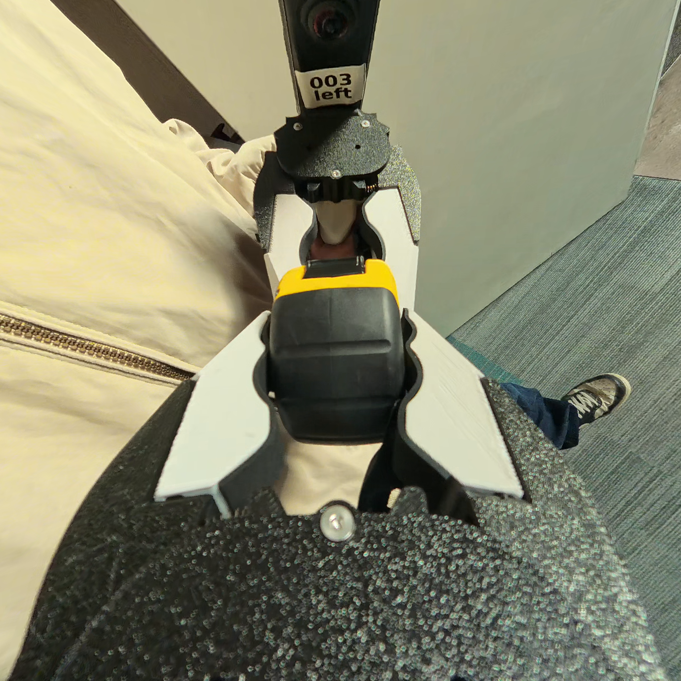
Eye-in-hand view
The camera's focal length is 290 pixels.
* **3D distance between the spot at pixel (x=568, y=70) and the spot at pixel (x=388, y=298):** 99 centimeters.
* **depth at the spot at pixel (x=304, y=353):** 9 centimeters.
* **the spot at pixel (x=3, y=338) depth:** 13 centimeters.
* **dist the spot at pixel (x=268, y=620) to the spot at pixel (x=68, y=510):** 14 centimeters.
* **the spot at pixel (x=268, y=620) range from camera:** 4 centimeters.
